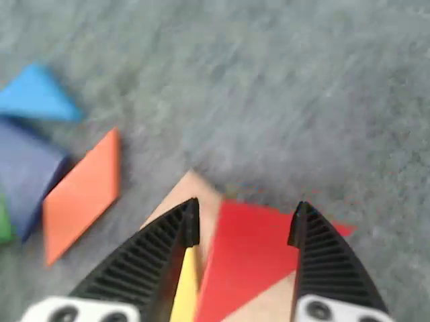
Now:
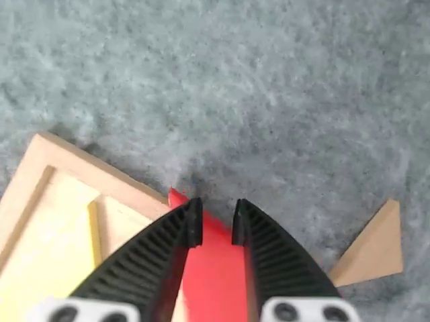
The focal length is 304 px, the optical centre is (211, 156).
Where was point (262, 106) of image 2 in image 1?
[365, 231]
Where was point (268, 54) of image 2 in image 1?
[380, 196]
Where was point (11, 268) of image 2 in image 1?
hidden
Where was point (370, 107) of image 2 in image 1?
out of view
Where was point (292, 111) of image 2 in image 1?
[384, 241]
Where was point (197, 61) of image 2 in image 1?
[331, 183]
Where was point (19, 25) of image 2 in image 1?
[218, 114]
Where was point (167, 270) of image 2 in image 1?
on the gripper
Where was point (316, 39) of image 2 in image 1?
[413, 198]
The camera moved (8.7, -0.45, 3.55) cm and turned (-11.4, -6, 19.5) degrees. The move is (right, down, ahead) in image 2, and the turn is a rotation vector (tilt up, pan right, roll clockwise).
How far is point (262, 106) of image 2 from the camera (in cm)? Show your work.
In image 1: (365, 231)
Lens distortion: small
With the camera's turn undone = (365, 231) rotated by (11.4, 6, -19.5) degrees = (412, 109)
Parallax in x = 412 - 262 = 150 px
Pixels from centre = 412 - 211 = 201 px
Depth = (focal length * move right - pixels from centre * move ahead) / parallax = (304 * 8.7 - 201 * 3.55) / 150 = (2644.8 - 713.55) / 150 = 1931.25 / 150 = 12.9 cm
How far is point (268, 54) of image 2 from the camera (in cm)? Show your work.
In image 1: (380, 196)
Lens distortion: small
With the camera's turn undone = (380, 196) rotated by (11.4, 6, -19.5) degrees = (420, 68)
Parallax in x = 420 - 268 = 152 px
Pixels from centre = 420 - 211 = 209 px
Depth = (focal length * move right - pixels from centre * move ahead) / parallax = (304 * 8.7 - 209 * 3.55) / 152 = (2644.8 - 741.95) / 152 = 1902.85 / 152 = 12.5 cm
